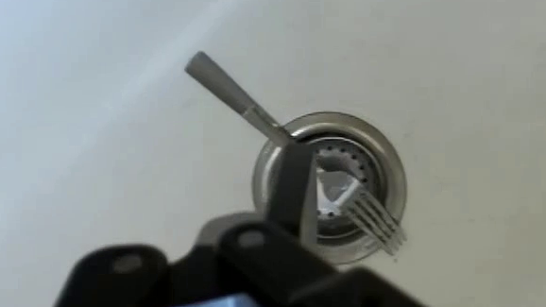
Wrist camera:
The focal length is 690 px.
For this image, determine the depth of pixel 281,144. Give it in metres. Digits only.
=> 0.518
i need the depth for pixel 112,179
Give it in metres. Digits only.
=> 0.545
Let me know the depth of pixel 135,144. Give it in metres. Digits only.
=> 0.540
How much distance separates the camera from pixel 135,230? Give it in metres. Digits only.
=> 0.546
I need to know if pixel 401,47 is closer than 1 m to the camera.
=> Yes.
What's the depth of pixel 260,270 in this frame? Give it in metres. Digits only.
=> 0.110
How far is pixel 298,10 from pixel 401,47? Give it in metres. Digits only.
=> 0.080
